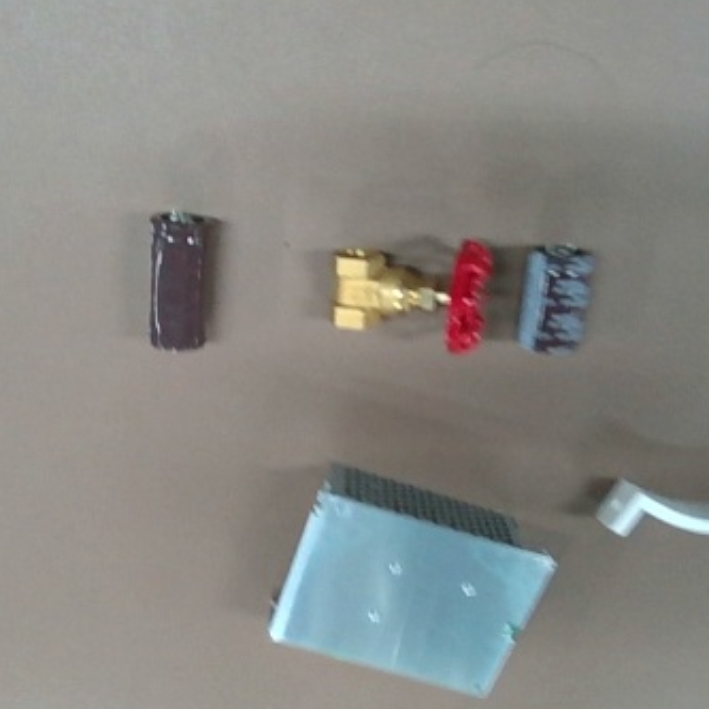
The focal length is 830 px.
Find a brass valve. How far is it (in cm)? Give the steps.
Position in the image: (377, 290)
Endpoints: (337, 289), (439, 289)
Size in the image = 439 - 337 = 102 px
Real size ~ 4.8 cm
Distance = focal length * real size / size in the image = 830 * 4.8 / 102 = 39.1 cm
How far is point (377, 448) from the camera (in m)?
0.449
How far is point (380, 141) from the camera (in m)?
0.382
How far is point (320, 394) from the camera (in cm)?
43.8
